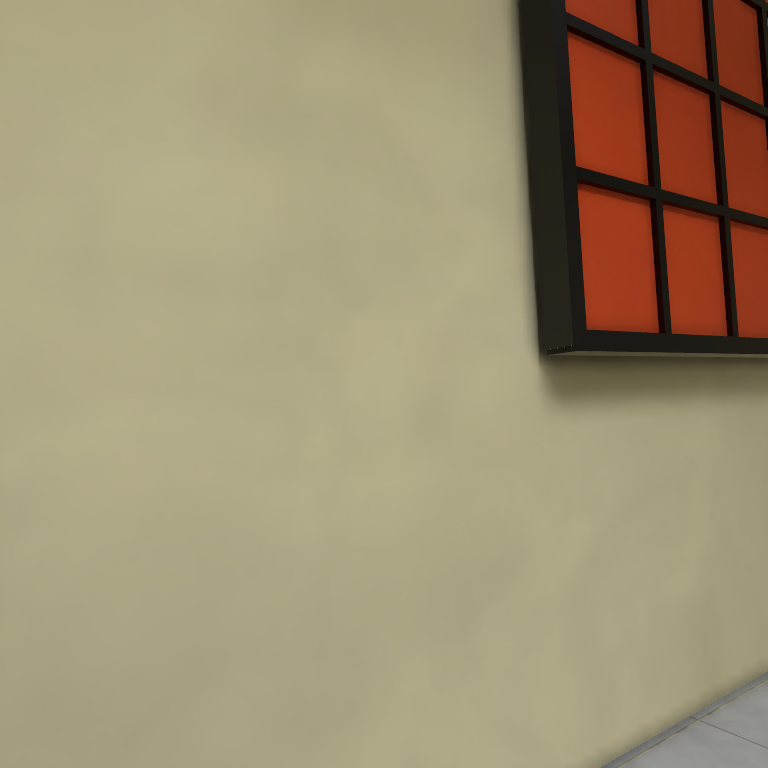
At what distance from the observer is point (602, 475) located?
1.242 metres

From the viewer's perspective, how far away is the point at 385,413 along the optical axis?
0.960 meters

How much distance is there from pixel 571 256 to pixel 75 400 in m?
0.843

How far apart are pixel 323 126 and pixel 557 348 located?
0.569 meters

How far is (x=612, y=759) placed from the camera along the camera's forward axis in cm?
120.2

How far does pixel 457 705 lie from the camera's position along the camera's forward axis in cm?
100.1

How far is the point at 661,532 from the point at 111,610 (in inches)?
44.46

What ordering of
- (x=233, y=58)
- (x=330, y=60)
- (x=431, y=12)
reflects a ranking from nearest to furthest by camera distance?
1. (x=233, y=58)
2. (x=330, y=60)
3. (x=431, y=12)

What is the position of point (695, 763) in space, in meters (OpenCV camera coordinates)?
(0.610, 0.743, 1.178)

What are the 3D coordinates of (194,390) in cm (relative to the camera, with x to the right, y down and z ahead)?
(-25.1, 0.9, 79.8)

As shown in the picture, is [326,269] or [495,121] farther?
[495,121]

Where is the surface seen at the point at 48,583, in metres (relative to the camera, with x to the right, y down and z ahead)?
(-0.386, 0.230, 0.693)

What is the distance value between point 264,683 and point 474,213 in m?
0.836

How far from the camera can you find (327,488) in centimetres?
89.6

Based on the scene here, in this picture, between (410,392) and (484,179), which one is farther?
(484,179)

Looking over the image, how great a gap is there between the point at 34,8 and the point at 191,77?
0.189 meters

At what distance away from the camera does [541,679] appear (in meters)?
1.110

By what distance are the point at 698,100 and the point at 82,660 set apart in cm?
164.1

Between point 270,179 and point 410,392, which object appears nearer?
point 270,179

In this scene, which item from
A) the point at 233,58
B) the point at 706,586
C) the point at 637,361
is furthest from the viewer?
the point at 706,586

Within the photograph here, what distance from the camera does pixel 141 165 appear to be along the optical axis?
0.780m

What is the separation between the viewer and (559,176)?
1103 mm

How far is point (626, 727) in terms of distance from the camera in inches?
48.48
